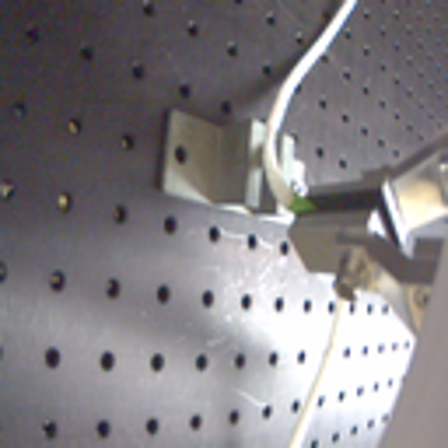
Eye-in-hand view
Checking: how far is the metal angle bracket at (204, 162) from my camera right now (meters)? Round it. 0.18 m.
